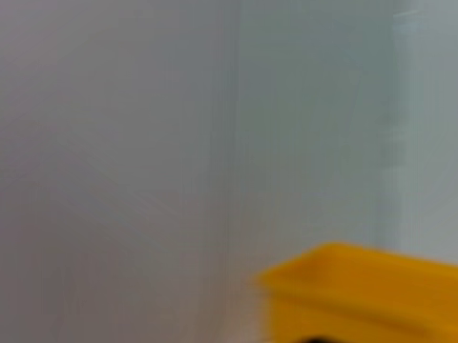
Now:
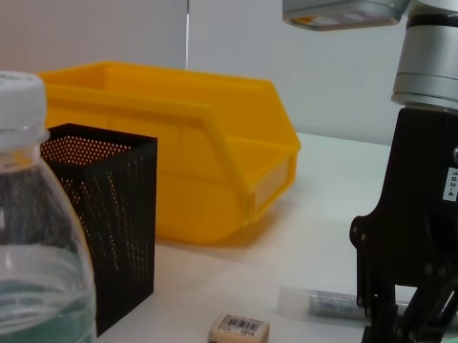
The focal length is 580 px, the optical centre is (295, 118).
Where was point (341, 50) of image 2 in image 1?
out of view
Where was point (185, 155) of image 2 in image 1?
out of view
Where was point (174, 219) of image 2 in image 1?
out of view
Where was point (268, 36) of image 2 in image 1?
out of view
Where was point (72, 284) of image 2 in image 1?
out of view
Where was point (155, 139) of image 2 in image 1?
out of view
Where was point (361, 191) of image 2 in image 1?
out of view
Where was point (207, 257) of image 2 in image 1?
out of view
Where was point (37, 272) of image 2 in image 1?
out of view
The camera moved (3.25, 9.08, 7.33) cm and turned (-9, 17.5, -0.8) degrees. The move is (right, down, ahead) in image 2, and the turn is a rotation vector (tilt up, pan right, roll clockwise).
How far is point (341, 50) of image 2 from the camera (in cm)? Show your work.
Match in image 1: out of view, so can't triangulate
Depth ≈ 82.0 cm
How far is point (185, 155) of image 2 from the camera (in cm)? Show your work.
Match in image 1: out of view, so can't triangulate
Depth ≈ 44.0 cm
